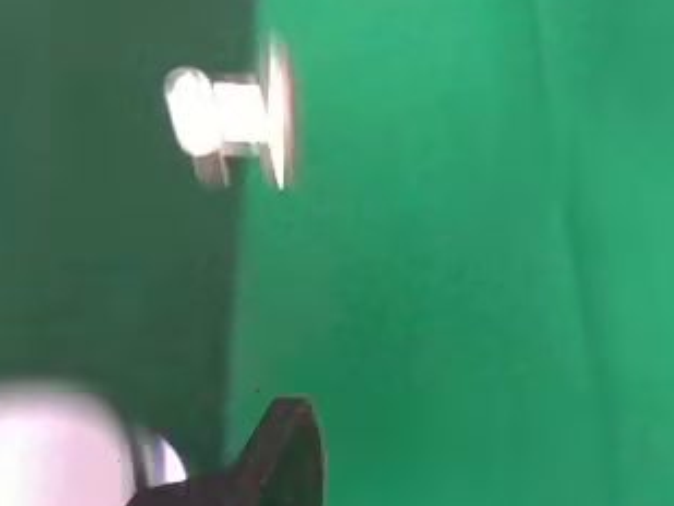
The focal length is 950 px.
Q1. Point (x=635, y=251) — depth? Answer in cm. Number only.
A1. 46.3

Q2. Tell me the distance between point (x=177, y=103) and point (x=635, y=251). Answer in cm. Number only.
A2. 27.5

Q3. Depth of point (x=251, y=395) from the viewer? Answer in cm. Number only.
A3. 48.3

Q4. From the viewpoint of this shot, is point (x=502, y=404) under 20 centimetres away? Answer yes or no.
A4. No.

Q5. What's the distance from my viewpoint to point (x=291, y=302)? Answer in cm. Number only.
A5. 50.1

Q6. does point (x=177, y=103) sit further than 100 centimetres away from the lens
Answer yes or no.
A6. No.

